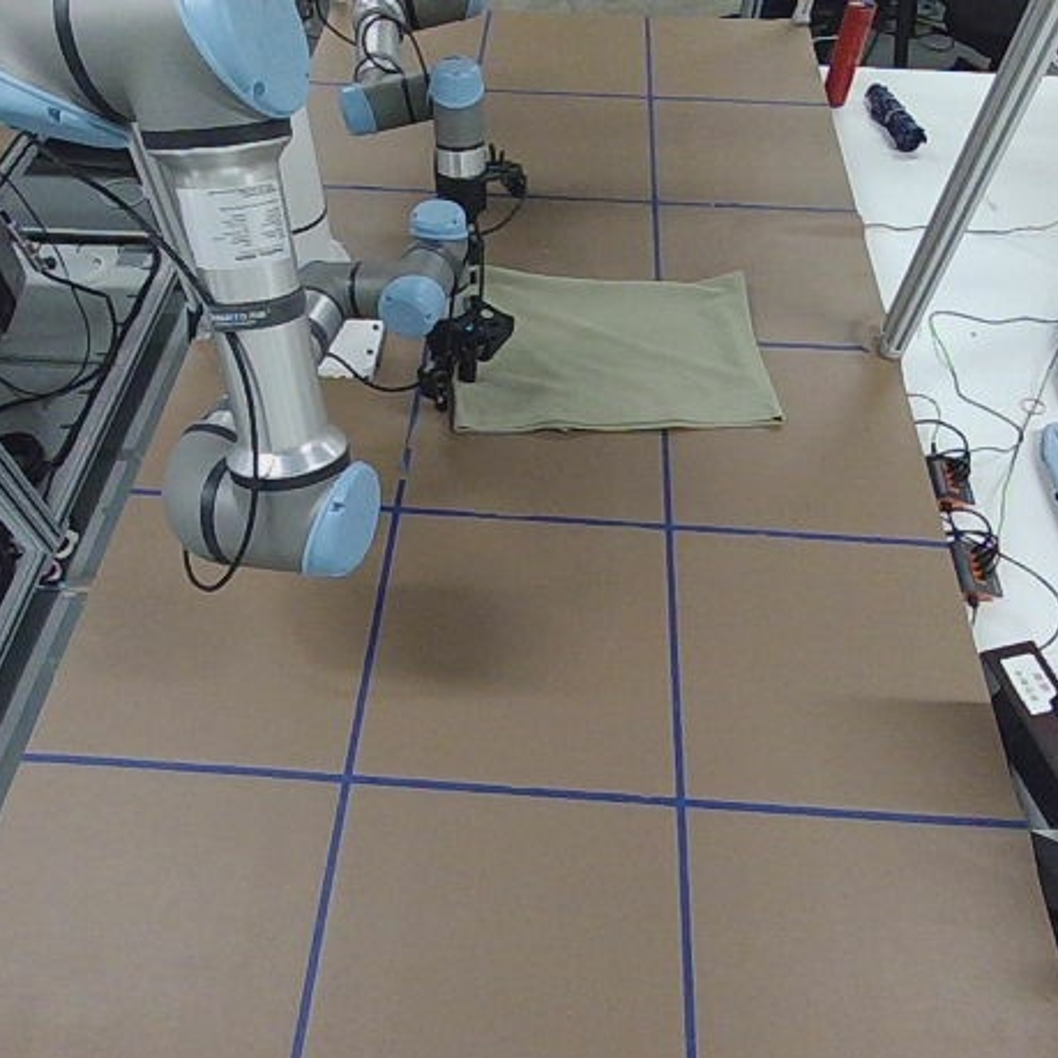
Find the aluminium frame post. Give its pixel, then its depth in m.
(1038, 35), 1.016 m
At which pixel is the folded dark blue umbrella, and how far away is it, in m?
(883, 107), 2.029 m
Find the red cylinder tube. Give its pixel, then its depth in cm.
(851, 42), 198.9 cm
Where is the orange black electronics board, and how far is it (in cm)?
(976, 556), 127.9 cm
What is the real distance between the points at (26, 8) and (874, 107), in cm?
200.4
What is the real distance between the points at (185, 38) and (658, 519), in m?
0.85
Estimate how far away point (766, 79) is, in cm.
197.1
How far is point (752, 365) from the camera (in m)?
1.41
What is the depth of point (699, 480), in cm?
128.6
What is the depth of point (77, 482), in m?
2.23
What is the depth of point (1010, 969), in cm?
90.2
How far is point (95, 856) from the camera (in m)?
0.97
